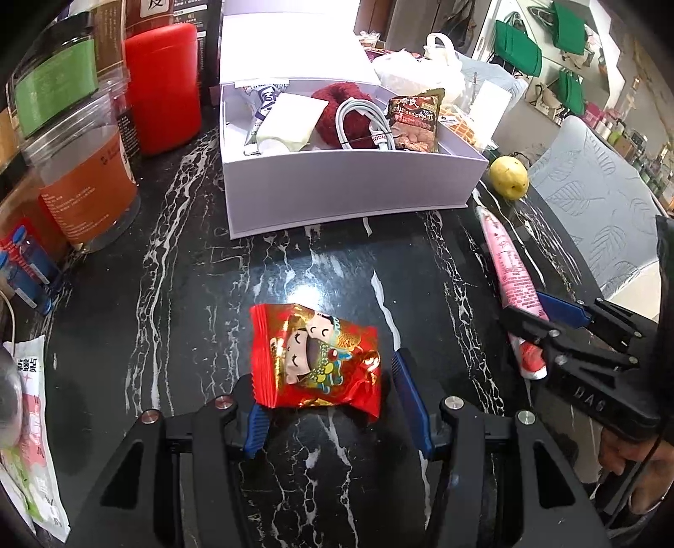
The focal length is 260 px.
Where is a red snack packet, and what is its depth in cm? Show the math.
Location: (310, 358)
Edge pixels: (309, 406), (321, 313)
Size in the image = sqrt((321 - 309)^2 + (406 - 313)^2) = 94 px
Actual size ≈ 3.9 cm
Distance from the camera = focal length * actual size / size in the image = 260 * 3.9 / 94 = 10.8 cm
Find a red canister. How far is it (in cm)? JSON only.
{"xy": [153, 103], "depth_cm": 16.3}
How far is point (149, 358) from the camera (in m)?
0.111
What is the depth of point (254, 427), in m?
0.069
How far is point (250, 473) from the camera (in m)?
0.092
